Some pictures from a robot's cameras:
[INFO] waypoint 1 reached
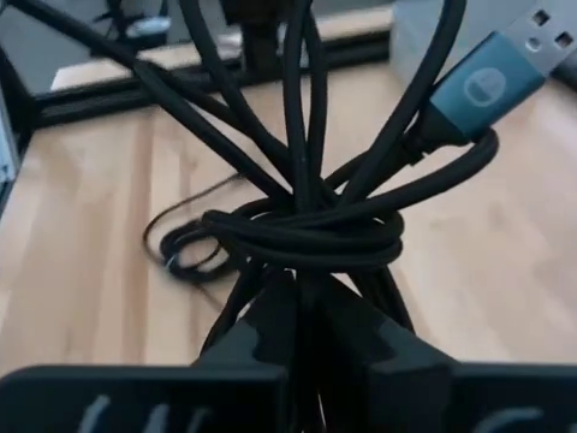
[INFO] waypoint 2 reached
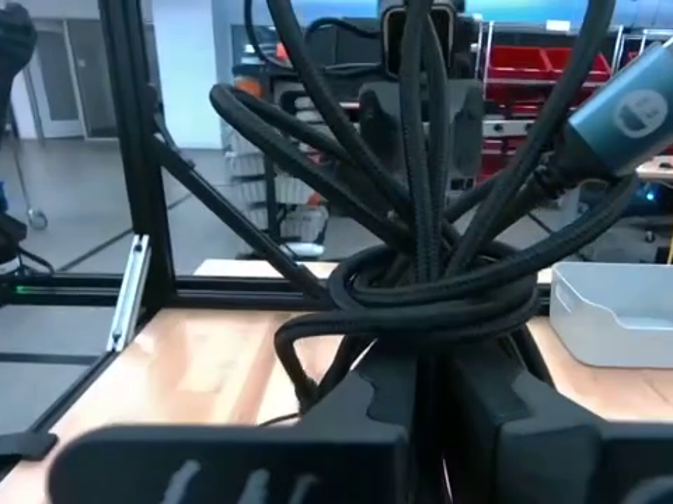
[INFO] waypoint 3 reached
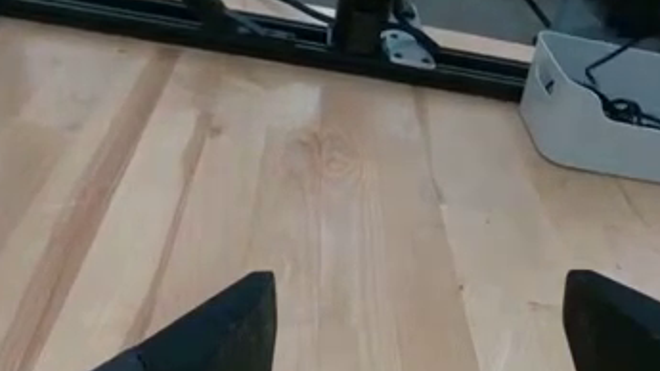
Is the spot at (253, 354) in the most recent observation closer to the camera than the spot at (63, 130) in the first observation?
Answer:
yes
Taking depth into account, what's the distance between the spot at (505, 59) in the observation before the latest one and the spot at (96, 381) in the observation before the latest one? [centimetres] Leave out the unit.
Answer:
396.7
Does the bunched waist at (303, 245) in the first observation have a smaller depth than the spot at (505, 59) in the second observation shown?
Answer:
yes
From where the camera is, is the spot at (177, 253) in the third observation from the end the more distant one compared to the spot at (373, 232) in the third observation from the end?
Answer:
yes
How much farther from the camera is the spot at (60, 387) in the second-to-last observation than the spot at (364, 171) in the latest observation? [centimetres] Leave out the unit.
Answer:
126.9
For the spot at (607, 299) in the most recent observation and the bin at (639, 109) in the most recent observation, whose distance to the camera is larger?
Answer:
bin at (639, 109) in the most recent observation
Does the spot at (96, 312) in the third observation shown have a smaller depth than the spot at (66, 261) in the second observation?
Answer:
yes
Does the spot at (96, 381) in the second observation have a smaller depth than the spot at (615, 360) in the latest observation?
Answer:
no
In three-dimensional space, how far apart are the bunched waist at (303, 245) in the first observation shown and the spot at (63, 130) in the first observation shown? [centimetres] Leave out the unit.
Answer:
56.7
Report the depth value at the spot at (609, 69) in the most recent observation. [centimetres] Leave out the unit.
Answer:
61.8
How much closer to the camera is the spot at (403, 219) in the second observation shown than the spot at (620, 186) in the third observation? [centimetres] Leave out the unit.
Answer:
44.5
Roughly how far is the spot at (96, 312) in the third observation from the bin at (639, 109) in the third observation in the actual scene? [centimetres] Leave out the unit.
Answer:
51.1
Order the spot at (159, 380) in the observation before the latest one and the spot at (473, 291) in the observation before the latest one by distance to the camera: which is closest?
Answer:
spot at (473, 291) in the observation before the latest one
